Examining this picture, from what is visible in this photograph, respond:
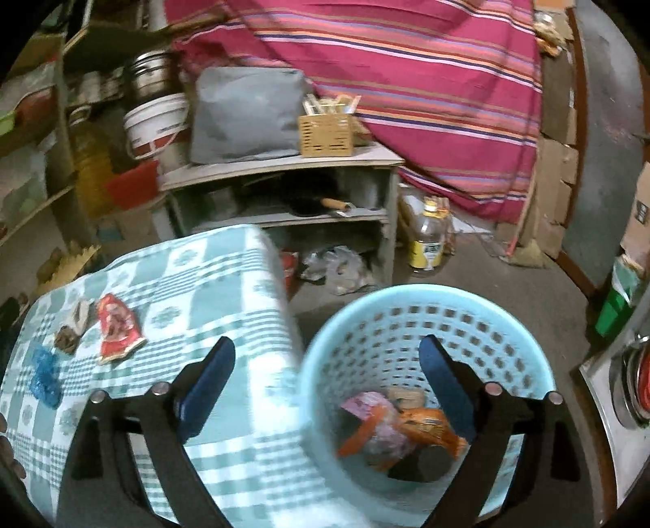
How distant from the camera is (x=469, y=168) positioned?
0.989 m

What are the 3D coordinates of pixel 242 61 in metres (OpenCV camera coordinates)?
(-0.337, -0.828, 0.710)

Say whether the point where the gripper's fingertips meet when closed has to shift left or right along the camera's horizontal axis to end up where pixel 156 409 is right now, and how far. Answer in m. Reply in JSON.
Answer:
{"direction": "left", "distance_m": 0.053}

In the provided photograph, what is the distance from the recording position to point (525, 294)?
2.960 ft

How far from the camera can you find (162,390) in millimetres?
63

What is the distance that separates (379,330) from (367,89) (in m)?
0.930

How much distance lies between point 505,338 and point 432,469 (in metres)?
0.191

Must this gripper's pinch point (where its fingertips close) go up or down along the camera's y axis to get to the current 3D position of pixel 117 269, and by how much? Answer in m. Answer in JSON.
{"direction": "up", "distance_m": 0.030}

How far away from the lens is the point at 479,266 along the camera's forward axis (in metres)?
1.095

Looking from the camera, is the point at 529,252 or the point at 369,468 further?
the point at 529,252

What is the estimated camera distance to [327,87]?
793 mm

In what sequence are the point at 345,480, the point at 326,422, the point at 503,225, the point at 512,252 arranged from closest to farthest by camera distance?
the point at 345,480
the point at 326,422
the point at 512,252
the point at 503,225

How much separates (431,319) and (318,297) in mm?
737

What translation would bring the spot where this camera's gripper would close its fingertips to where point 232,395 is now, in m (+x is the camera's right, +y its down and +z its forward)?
(-0.087, 0.082, 0.068)

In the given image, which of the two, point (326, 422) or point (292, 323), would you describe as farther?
point (292, 323)

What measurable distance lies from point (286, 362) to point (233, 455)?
0.105 m

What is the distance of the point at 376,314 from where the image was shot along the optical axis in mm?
272

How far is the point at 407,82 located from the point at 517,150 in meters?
0.696

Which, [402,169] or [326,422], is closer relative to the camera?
[326,422]

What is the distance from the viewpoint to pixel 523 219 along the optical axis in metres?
1.042

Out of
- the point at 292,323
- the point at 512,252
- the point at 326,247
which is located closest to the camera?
the point at 292,323

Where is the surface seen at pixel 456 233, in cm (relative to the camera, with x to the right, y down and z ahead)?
(76.3, -19.5, 131.7)

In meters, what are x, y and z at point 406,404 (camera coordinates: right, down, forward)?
(0.125, 0.215, 0.335)

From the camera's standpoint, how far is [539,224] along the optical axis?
1055 millimetres

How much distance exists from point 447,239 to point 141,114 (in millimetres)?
1481

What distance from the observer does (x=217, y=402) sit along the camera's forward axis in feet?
0.628

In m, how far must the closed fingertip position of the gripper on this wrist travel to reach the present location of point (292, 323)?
0.189
